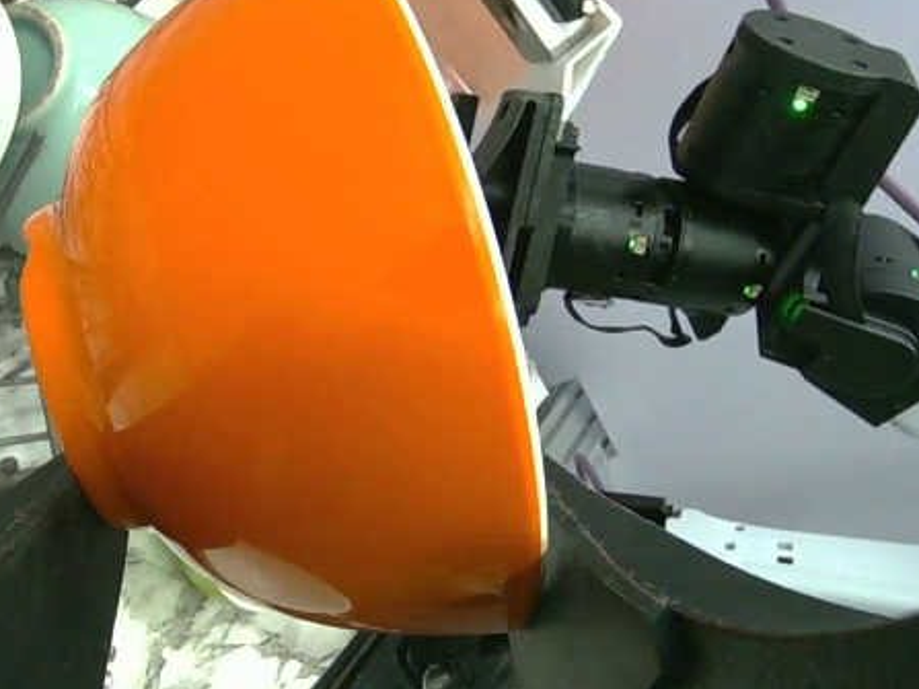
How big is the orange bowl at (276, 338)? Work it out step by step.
Physical size ≈ 8.6 cm
Edge pixels: (179, 8), (358, 626)
Size in the image = √((358 − 179)² + (626 − 8)²) = 643 px
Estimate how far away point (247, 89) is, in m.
0.09
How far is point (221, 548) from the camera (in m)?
0.11
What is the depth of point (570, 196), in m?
0.33
